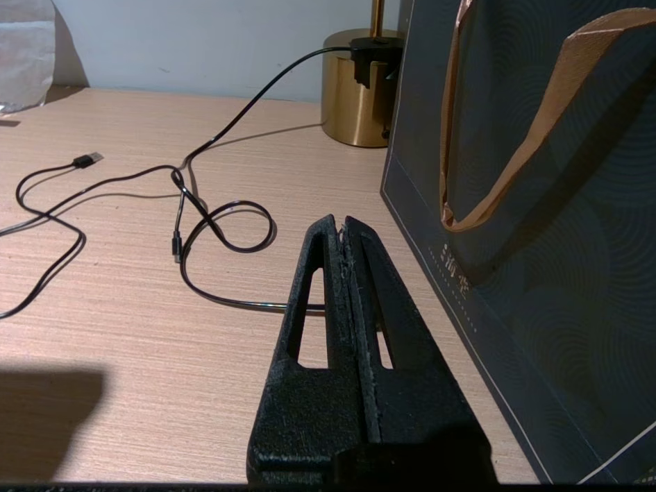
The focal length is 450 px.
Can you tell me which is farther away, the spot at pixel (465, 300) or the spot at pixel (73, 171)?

The spot at pixel (73, 171)

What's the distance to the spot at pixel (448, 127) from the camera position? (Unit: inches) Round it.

11 in

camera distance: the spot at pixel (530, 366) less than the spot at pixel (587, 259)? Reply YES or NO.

NO

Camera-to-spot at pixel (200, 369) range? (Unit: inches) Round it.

12 in

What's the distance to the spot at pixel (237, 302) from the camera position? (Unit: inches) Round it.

14 in

